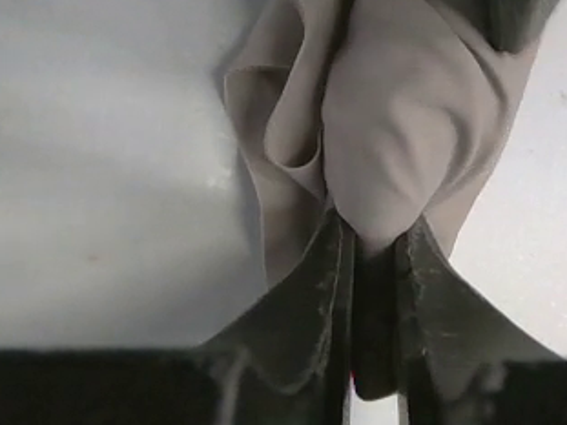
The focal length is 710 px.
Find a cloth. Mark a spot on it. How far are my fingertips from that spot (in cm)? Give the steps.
Where the fingertips would meet: pixel (374, 227), depth ≈ 14.9 cm
Cloth: pixel (371, 101), depth ≈ 12.6 cm
Forward = object depth − fingertip depth = 12.6 − 14.9 = -2.3 cm
Right of the fingertips ≈ 0.0 cm
Down from the fingertips ≈ -2.5 cm
Distance = √(forward² + right² + down²) = √((-2.3)² + 0.0² + (-2.5)²) = 3.4 cm
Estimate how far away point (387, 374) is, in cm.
13.1
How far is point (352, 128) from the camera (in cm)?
12.7
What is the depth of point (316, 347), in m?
0.08
